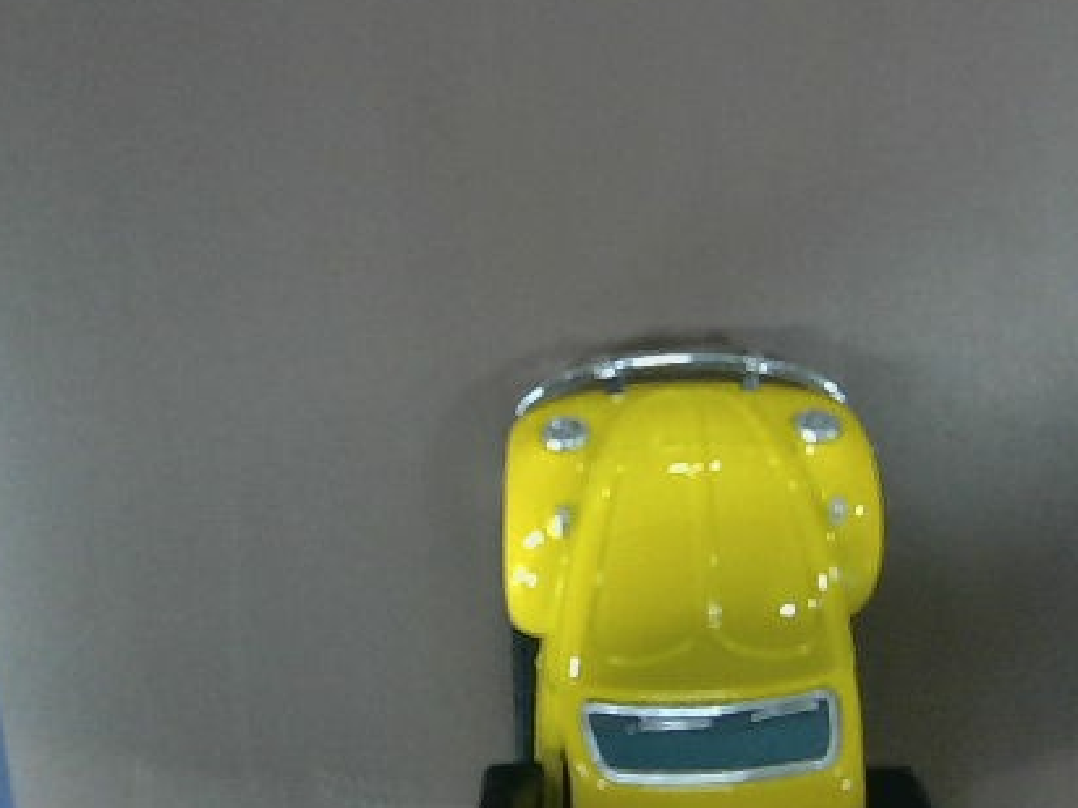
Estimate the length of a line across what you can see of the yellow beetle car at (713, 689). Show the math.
Physical size ≈ 4.0 cm
Edge pixels: (535, 689), (856, 689)
Size in pixels = 856 − 535 = 321 px
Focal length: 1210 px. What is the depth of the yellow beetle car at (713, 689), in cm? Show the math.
Distance from the camera = focal length × physical size / size in pixels = 1210 × 4.0 / 321 = 15.1 cm
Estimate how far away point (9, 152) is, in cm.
16.3
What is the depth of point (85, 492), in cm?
17.0
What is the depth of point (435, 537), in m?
0.173
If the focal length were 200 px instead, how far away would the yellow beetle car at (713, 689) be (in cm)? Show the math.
Distance from the camera = focal length × physical size / size in pixels = 200 × 4.0 / 321 = 2.5 cm
